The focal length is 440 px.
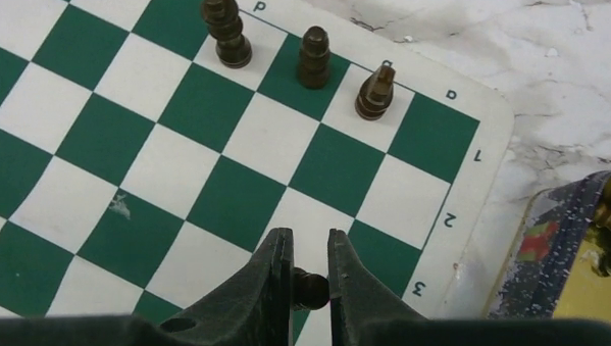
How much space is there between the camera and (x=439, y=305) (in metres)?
0.210

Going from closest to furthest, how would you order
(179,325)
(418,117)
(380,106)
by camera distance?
(179,325) < (380,106) < (418,117)

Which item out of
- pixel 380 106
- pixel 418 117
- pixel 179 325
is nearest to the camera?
pixel 179 325

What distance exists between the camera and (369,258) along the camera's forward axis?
0.215 meters

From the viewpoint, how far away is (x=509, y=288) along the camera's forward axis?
0.197 m

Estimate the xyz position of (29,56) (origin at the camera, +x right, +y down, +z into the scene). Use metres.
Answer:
(-0.143, -0.060, 0.236)

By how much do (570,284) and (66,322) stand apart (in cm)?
23.5

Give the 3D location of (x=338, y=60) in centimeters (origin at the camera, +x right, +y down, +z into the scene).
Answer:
(1.7, -5.9, 23.5)

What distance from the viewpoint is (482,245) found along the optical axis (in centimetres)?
21.7

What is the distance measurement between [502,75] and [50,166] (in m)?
0.238

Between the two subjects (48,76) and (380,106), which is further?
(48,76)

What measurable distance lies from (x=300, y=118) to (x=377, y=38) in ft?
0.201

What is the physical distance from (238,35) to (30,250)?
0.467 ft

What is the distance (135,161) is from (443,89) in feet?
0.532

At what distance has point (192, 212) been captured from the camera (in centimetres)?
21.9

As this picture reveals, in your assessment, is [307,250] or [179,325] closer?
[179,325]

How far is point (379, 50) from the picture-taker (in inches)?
9.29

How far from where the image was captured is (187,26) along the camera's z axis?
239mm

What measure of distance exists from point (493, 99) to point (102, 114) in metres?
0.202

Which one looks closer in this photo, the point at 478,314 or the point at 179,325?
the point at 179,325

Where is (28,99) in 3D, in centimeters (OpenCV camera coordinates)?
(-14.0, -3.7, 23.1)

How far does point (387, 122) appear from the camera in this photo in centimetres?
22.8

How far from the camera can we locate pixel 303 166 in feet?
0.734
